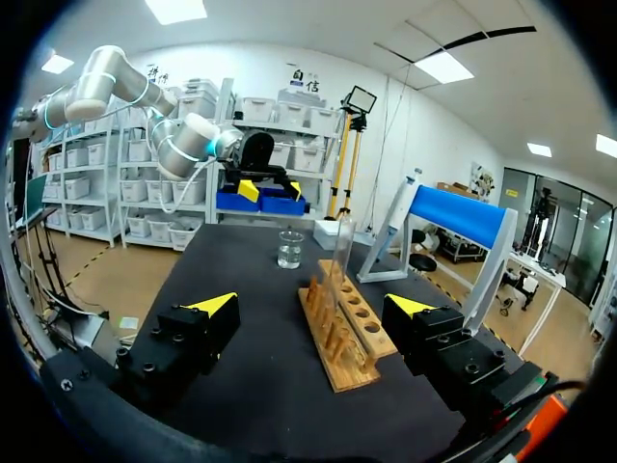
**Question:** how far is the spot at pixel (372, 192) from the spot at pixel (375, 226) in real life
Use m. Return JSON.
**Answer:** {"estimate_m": 0.516}

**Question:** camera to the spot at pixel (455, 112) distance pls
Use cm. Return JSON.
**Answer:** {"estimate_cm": 262.2}

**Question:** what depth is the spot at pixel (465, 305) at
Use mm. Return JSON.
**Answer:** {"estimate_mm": 228}

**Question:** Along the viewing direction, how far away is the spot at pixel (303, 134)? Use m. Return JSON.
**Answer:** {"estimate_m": 2.030}

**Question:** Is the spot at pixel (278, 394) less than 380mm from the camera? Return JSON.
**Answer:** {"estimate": true}

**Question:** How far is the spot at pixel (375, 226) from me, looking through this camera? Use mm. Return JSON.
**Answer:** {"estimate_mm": 2915}

